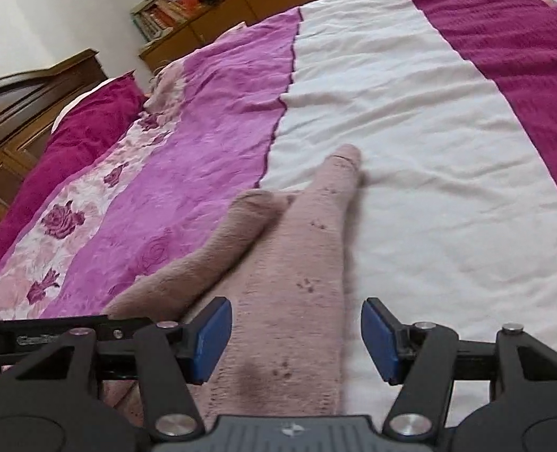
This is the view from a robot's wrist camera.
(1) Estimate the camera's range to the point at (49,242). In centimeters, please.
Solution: Approximately 80.8 cm
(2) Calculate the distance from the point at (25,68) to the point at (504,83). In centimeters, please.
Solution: Approximately 196.7 cm
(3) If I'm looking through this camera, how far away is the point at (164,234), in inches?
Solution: Approximately 19.5 in
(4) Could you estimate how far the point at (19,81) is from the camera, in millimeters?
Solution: Approximately 1424 mm
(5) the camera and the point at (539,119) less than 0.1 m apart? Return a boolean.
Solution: False
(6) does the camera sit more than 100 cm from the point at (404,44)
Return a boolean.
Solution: False
